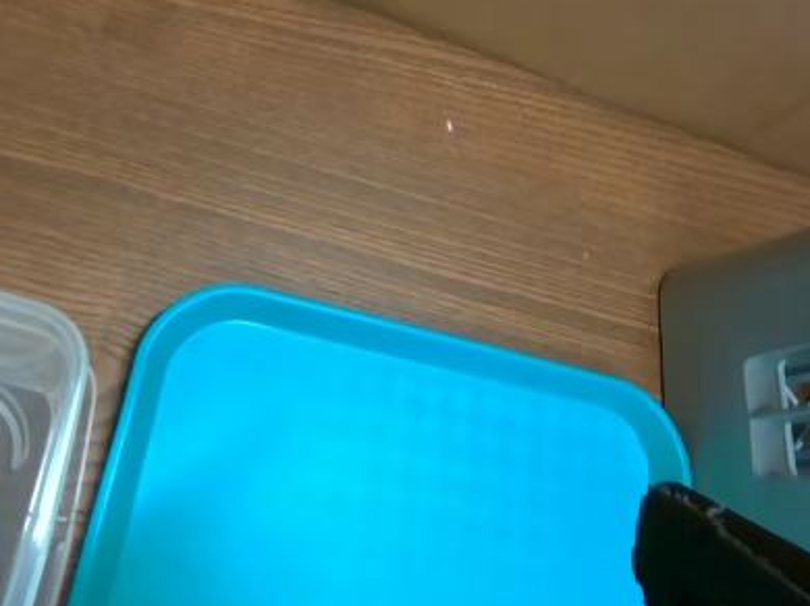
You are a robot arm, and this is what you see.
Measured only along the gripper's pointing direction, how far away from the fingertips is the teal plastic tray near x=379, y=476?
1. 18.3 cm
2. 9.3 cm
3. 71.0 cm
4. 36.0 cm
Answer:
1
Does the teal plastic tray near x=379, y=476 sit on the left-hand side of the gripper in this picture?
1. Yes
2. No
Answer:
2
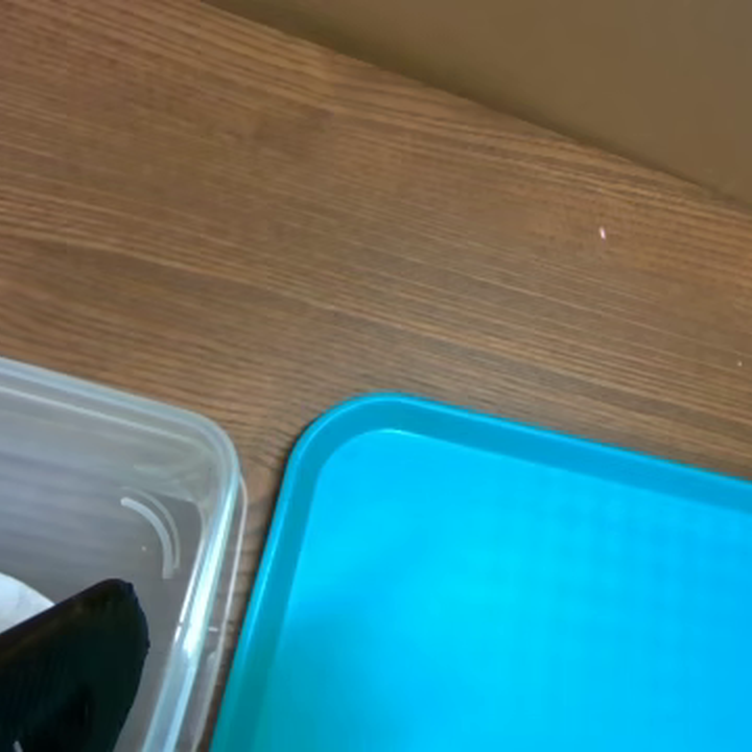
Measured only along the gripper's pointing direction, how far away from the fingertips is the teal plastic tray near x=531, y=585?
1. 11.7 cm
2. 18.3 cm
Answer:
2
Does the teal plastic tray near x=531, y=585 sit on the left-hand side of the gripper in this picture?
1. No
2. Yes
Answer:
1
